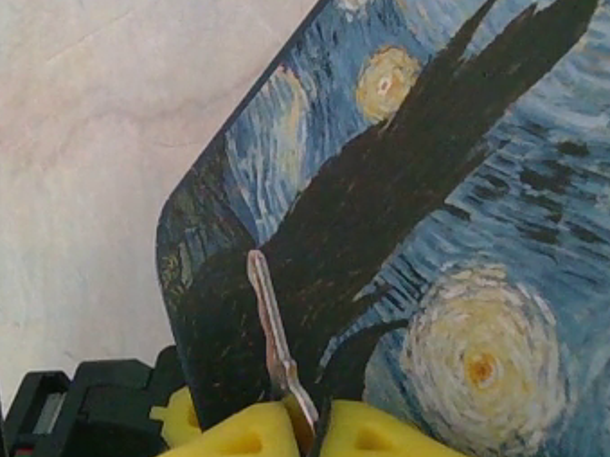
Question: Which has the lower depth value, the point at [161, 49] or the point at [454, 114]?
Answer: point at [454, 114]

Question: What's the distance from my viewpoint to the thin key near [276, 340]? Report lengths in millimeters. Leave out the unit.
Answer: 110

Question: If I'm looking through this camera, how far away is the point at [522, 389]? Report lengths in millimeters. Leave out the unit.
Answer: 82

